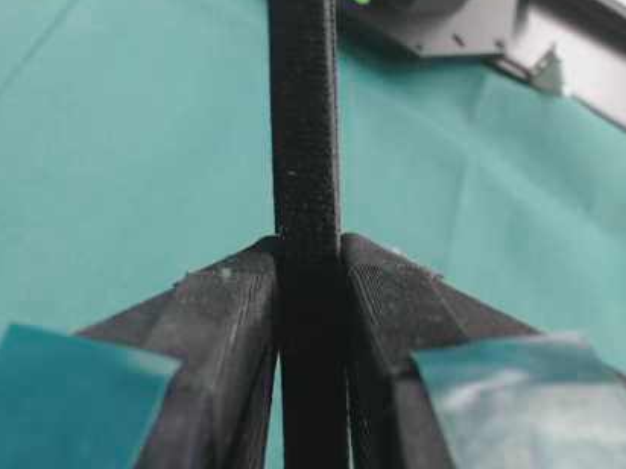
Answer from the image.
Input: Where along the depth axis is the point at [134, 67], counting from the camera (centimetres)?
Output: About 50.7 cm.
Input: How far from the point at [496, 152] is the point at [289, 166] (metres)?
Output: About 0.484 m.
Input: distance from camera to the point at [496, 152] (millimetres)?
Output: About 613 mm.
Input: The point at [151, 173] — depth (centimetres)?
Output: About 46.7 cm.
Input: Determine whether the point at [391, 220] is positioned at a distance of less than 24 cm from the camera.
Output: No.
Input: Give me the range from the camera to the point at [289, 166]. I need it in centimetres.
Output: About 14.6 cm.
